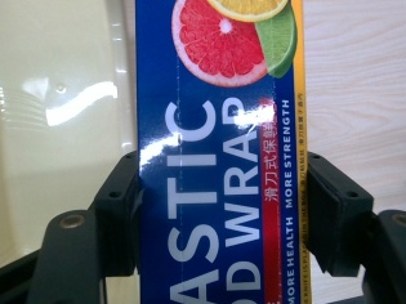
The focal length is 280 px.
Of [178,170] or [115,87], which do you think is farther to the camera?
[115,87]

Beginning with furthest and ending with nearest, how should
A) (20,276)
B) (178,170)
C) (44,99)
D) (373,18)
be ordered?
1. (373,18)
2. (44,99)
3. (178,170)
4. (20,276)

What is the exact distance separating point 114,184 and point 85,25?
11.60 inches

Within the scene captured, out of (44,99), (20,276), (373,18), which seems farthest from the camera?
(373,18)

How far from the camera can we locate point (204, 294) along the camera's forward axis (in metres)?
0.081

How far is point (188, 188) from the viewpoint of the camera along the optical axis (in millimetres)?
82

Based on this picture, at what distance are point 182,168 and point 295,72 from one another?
0.149ft

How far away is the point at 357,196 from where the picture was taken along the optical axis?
7.4 centimetres

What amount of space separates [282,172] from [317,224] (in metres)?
0.018

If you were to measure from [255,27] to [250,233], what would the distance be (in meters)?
0.062

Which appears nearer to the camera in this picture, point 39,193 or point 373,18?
point 39,193

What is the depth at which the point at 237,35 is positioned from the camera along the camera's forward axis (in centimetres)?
8.5

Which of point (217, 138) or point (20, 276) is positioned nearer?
point (20, 276)

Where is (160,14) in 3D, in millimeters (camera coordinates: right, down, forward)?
(-13, -41, 84)

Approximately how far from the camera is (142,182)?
8.2cm

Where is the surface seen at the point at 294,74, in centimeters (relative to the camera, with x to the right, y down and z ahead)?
(2.8, -2.4, 8.7)

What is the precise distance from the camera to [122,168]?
0.284 ft

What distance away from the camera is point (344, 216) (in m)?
0.074

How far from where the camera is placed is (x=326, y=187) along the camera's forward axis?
80 millimetres

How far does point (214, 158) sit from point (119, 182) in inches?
1.11

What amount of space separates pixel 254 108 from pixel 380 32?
393 mm

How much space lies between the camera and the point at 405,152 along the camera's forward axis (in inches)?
15.76

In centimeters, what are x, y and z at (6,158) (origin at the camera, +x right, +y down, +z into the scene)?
(-21.6, 0.8, 29.9)
